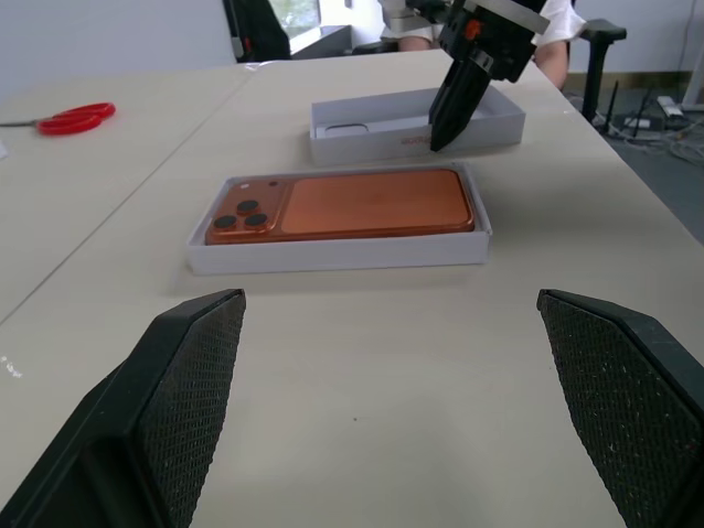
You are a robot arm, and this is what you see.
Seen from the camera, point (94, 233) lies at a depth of 310 millimeters.
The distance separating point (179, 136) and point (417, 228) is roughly 328 millimeters.
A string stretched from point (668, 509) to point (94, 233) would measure 343 millimeters.
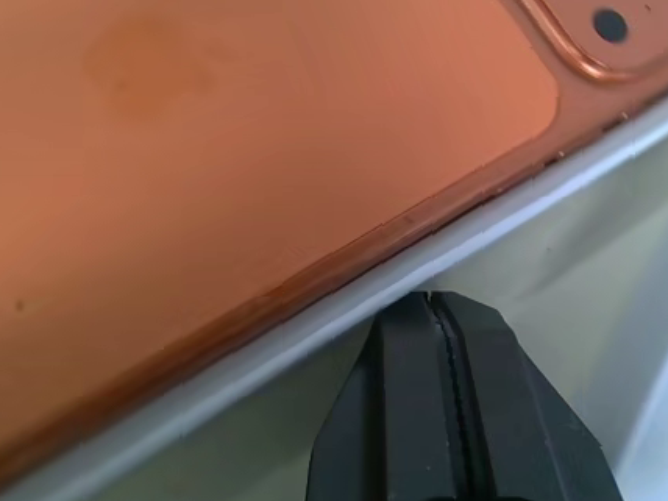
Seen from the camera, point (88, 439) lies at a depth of 73 millimeters.
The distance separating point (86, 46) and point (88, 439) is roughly 53 millimeters.
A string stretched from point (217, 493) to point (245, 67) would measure 59 millimeters.
